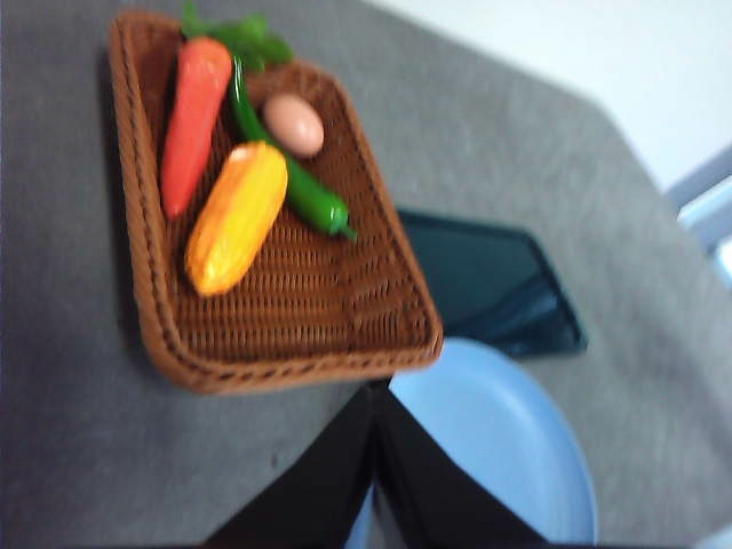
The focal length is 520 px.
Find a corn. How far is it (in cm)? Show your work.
Location: (237, 216)
Edge pixels: (203, 204), (267, 235)
Size in the image = sqrt((267 - 203)^2 + (235 - 204)^2) = 71 px
Real size ≈ 4.5 cm
Distance = focal length * real size / size in the image = 520 * 4.5 / 71 = 33.0 cm
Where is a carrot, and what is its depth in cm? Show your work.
Location: (190, 120)
Edge pixels: (183, 212), (208, 39)
Size in the image = sqrt((208 - 183)^2 + (212 - 39)^2) = 175 px
Real size ≈ 13.1 cm
Distance = focal length * real size / size in the image = 520 * 13.1 / 175 = 38.9 cm
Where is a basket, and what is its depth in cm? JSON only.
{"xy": [300, 343], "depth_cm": 36.3}
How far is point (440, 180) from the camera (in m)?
0.605
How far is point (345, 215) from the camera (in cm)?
41.0
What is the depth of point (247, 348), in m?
0.339
